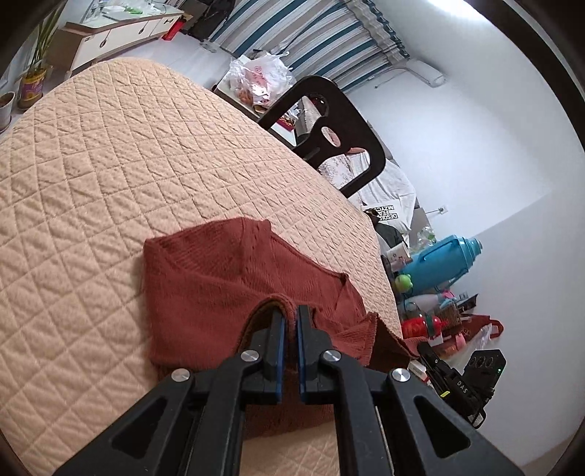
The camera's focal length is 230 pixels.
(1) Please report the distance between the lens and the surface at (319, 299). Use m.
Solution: Close to 0.306 meters.
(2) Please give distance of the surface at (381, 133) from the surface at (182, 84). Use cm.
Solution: Approximately 304.7 centimeters.
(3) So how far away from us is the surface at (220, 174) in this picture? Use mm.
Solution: Roughly 269 millimeters.
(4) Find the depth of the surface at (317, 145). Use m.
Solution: Looks like 0.617 meters.
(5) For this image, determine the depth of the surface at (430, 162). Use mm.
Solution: Its depth is about 2043 millimeters.
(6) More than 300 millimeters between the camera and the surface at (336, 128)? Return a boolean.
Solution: True
